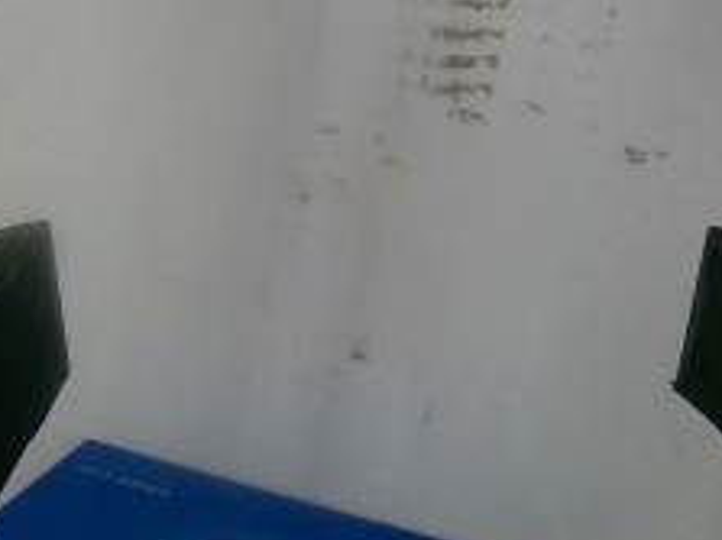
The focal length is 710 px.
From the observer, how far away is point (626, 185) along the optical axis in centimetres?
29.1

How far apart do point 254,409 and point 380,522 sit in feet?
0.262

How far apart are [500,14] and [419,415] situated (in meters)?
0.177

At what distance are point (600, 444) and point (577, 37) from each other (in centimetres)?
17.2

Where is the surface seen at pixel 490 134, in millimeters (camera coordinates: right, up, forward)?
(53, 56, 293)

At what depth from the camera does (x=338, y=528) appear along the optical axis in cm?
33.0

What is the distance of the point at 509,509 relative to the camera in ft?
1.082

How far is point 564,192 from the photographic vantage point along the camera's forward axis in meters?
0.294

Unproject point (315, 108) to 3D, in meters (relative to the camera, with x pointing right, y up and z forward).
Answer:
(-0.020, 0.070, 0.300)

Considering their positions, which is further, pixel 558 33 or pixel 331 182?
pixel 331 182

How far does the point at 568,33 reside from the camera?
0.280 metres

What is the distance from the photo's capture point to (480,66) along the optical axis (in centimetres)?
28.7

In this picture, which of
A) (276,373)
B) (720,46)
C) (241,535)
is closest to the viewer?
(720,46)

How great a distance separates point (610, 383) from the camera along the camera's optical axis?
31.0 cm

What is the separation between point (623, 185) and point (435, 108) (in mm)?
81

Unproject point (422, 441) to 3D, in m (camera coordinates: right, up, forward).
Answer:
(0.027, -0.078, 0.329)

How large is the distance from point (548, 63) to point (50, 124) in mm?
226

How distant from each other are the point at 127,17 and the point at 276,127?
8.5 centimetres

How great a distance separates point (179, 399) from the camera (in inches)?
13.49

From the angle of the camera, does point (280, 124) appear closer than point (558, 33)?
No

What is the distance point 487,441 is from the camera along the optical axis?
324 mm

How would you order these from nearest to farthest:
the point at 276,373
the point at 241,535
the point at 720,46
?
the point at 720,46 → the point at 241,535 → the point at 276,373

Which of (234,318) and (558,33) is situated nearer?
(558,33)
